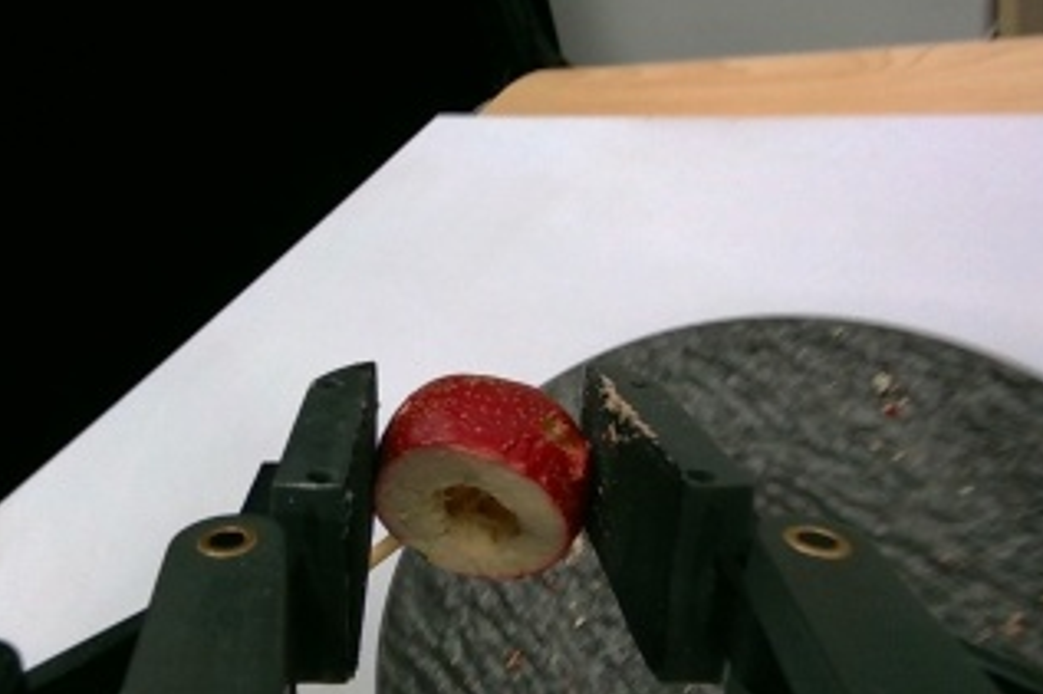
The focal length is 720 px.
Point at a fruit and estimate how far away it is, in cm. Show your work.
Location: (485, 448)
Edge pixels: (381, 463), (590, 489)
Span in the image = √((590 - 381)² + (489 - 463)²) = 211 px
Physical span ≈ 2.7 cm
Distance from the camera = focal length · physical span / span in the image = 720 · 2.7 / 211 = 9.2 cm
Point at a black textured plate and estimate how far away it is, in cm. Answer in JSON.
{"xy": [896, 435], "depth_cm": 20.5}
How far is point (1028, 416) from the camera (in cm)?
18.7
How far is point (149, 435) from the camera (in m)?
0.431
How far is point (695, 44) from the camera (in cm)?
113.1
